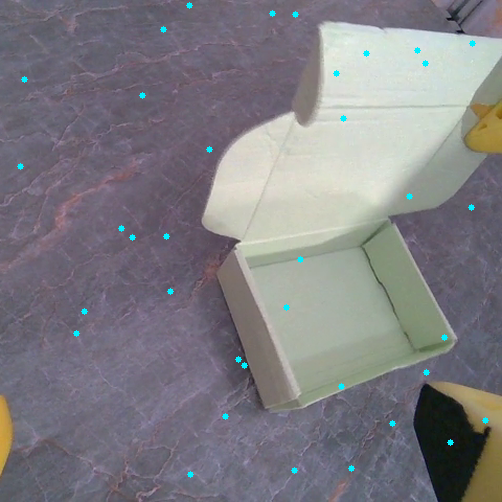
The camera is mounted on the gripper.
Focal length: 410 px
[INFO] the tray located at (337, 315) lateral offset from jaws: Right 10 cm
